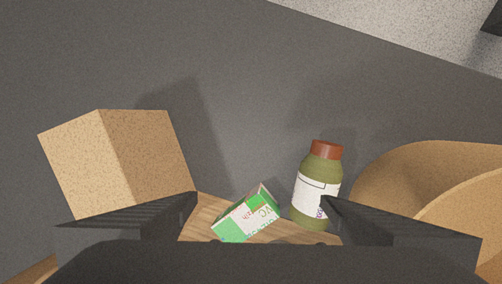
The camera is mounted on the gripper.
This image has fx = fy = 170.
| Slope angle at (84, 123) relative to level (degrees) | 0 |
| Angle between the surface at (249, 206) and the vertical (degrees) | 90 |
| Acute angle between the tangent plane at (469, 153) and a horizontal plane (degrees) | 89 |
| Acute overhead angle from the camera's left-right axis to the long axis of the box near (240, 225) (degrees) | 41 |
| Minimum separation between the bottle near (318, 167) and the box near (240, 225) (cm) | 1 |
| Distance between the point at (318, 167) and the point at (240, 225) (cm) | 11 |
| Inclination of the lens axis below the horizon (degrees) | 76 |
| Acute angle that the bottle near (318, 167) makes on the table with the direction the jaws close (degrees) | 81 |
